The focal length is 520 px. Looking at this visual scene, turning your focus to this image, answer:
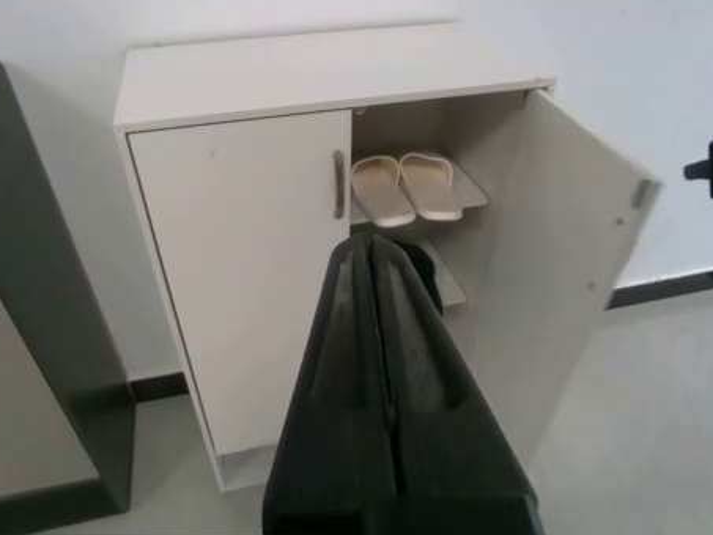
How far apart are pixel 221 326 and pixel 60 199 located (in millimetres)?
364

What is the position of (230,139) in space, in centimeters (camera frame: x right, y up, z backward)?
(-13.7, 13.8, -55.6)

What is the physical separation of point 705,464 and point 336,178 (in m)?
1.119

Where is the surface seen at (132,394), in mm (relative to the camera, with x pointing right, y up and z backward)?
(-495, -280, -1118)

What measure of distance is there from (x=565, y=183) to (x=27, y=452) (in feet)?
2.809

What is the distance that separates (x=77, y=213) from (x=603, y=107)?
38.81 inches

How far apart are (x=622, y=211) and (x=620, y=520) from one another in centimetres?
81.8

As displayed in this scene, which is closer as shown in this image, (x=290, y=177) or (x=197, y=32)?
(x=290, y=177)

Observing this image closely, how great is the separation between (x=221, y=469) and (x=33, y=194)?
22.82 inches

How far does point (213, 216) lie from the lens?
608mm

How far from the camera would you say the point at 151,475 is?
1018mm

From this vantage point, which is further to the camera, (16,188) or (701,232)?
(701,232)

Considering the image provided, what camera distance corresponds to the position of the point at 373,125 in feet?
2.919

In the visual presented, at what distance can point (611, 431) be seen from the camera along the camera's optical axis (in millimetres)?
1207

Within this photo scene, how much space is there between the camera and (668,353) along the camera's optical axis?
1378 millimetres

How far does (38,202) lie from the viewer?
0.738 m

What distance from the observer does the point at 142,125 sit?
1.709 feet

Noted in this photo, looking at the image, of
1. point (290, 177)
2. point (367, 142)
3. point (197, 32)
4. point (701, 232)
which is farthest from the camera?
point (701, 232)

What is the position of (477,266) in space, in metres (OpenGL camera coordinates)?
(0.195, 0.001, -0.865)

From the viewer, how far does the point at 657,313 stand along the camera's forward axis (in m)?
1.467

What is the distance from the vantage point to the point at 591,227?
61.3 cm

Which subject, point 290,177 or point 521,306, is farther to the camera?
point 521,306

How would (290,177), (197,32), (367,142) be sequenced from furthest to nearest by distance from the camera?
1. (367,142)
2. (197,32)
3. (290,177)
